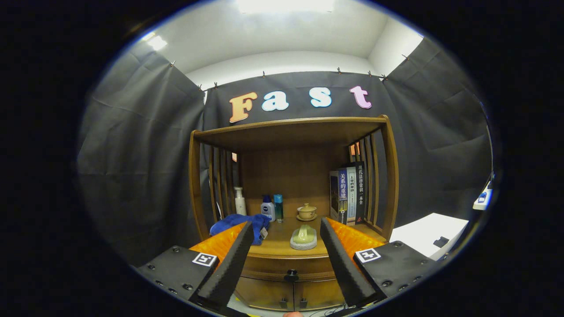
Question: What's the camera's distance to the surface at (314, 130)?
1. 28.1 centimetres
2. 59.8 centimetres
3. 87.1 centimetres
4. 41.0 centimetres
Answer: 4

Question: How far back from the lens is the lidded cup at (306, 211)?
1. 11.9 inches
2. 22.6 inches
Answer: 2

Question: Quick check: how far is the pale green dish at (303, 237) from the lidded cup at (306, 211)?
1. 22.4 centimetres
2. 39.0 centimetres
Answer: 1

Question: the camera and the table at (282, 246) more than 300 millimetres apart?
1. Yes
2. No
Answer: 1

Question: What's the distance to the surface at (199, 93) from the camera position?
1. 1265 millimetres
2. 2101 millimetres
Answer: 1

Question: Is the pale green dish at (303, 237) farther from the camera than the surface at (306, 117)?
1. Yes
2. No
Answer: 2

